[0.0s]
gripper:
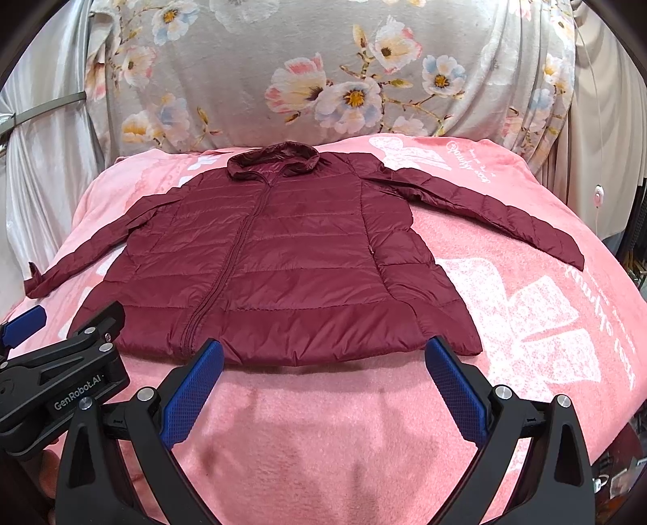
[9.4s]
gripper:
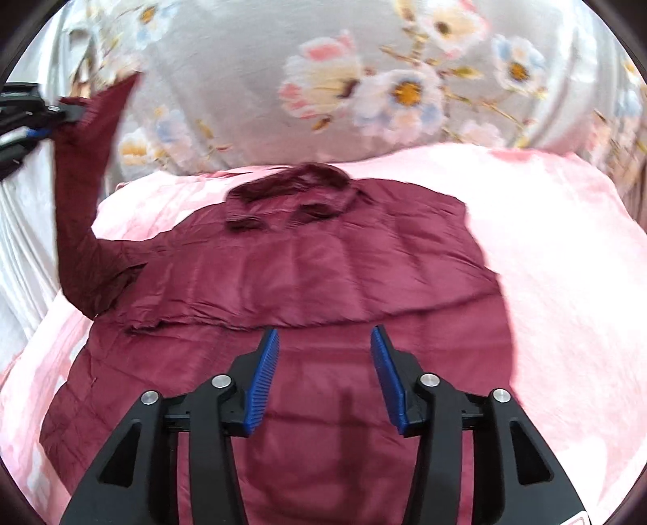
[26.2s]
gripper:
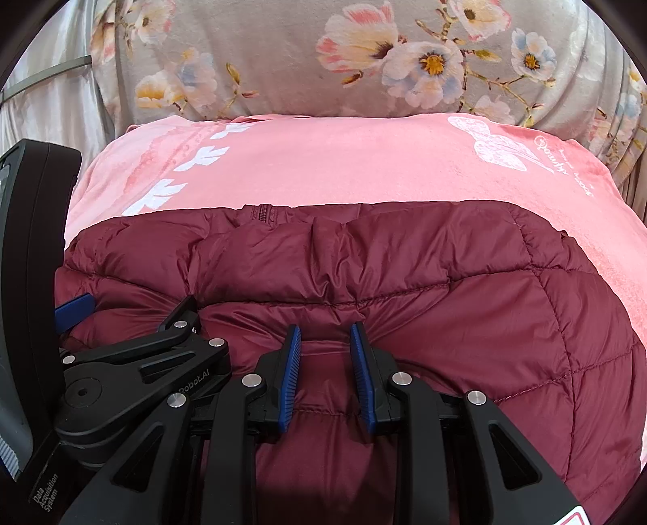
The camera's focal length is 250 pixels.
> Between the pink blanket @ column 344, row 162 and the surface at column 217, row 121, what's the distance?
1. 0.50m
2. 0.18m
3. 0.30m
1
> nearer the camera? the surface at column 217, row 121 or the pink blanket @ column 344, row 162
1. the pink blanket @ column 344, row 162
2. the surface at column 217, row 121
1
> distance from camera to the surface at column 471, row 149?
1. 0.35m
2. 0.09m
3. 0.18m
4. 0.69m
1
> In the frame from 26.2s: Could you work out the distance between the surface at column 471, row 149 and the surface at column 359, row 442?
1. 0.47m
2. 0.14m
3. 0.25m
1
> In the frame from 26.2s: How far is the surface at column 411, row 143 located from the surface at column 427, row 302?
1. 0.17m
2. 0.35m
2
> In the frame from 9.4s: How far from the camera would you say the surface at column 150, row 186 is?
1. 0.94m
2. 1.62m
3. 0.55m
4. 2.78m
3
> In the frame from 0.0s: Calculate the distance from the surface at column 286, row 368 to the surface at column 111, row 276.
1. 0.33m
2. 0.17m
1
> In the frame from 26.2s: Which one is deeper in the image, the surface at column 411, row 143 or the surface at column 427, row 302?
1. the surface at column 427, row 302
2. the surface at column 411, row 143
2
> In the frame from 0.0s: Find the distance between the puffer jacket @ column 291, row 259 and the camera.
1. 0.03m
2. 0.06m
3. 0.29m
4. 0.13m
3
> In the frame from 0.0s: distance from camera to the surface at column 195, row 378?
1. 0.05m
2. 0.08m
2
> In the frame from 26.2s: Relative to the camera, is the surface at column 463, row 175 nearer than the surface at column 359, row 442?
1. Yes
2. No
2
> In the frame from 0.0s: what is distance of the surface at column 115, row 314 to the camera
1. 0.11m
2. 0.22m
1
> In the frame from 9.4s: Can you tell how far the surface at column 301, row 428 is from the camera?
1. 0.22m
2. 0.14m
2
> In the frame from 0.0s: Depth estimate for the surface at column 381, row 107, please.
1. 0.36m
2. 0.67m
2
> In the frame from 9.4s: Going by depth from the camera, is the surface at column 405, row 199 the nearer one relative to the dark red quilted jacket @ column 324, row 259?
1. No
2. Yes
1
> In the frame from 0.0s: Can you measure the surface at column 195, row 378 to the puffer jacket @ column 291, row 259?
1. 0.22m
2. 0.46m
1
